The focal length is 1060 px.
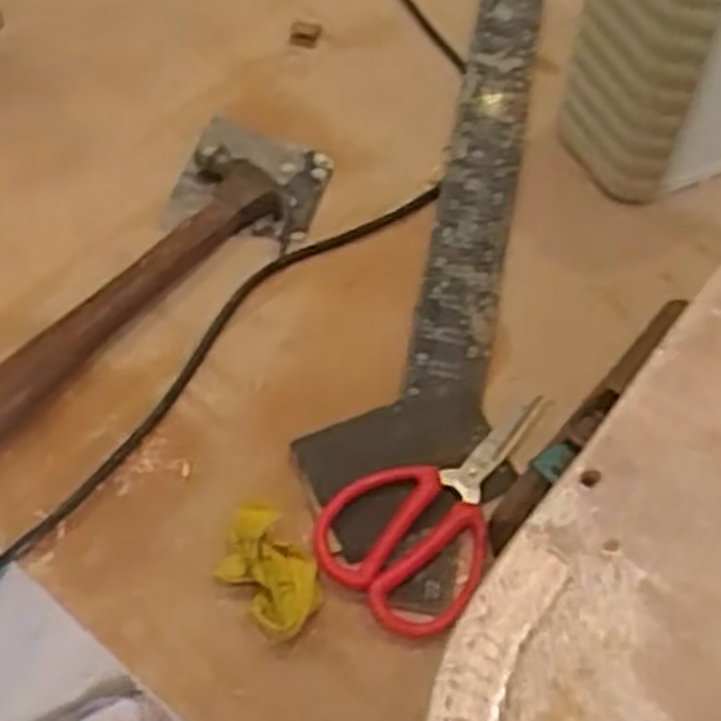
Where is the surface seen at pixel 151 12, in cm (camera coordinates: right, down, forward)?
(-16.0, -26.8, 81.5)

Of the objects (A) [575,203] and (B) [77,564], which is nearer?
(B) [77,564]

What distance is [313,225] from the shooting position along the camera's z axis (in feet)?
2.316

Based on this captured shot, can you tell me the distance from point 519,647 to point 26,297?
452 mm

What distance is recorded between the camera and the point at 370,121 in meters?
0.776

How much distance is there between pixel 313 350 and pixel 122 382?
114mm

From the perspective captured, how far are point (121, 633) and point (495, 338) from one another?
272 millimetres

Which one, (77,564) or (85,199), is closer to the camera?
(77,564)

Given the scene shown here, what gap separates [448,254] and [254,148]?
6.35 inches

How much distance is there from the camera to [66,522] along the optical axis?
588 mm

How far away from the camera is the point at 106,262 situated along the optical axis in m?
0.691

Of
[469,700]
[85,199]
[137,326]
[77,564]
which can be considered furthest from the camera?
[85,199]

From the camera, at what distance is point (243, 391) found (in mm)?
645

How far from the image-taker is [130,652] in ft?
1.865

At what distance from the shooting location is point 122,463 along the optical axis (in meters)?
0.613

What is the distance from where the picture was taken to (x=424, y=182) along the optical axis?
0.734 meters

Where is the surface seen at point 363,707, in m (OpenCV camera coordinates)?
(0.002, 0.170, 0.539)

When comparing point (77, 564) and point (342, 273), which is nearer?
point (77, 564)

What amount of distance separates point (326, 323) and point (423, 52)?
0.270 metres

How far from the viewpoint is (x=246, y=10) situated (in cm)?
80.8

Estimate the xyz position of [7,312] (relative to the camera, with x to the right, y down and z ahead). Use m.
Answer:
(-0.213, -0.030, 0.662)

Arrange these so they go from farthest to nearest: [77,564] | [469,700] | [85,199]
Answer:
[85,199], [77,564], [469,700]

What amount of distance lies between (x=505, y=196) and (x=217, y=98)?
0.225m
